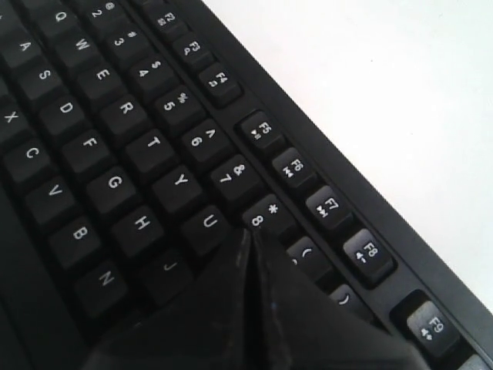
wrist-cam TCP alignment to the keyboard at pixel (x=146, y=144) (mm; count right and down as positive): [-38, -33]
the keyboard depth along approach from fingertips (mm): 35
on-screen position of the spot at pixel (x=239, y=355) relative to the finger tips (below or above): below
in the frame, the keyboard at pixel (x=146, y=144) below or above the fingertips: above
